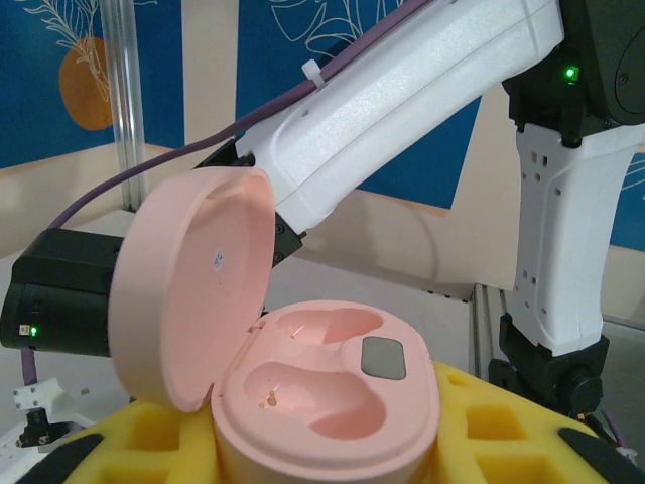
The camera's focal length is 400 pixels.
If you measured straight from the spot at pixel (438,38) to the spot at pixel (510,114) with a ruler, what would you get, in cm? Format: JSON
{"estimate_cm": 12.3}
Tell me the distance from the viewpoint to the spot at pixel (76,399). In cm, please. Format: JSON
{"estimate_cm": 27.6}
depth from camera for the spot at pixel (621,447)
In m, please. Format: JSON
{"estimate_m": 0.418}
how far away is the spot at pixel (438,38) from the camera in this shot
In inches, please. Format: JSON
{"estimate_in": 7.9}
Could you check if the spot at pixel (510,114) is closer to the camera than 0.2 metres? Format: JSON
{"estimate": false}
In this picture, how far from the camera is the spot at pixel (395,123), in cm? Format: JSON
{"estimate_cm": 21.4}
